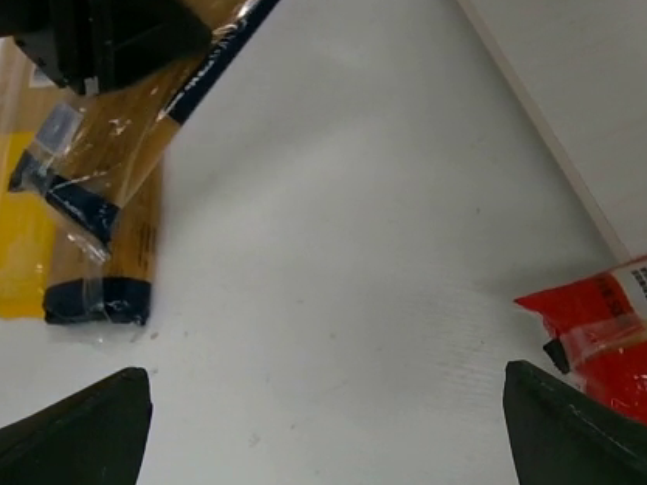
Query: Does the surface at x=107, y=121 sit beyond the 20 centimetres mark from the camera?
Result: Yes
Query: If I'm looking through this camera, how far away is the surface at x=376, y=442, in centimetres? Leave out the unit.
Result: 36.0
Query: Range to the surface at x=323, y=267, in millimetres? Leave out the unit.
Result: 425
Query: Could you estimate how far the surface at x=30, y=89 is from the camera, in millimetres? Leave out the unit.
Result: 535
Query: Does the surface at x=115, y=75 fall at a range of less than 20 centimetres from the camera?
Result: No
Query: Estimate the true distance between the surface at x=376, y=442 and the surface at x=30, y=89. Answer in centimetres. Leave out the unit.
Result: 41.2
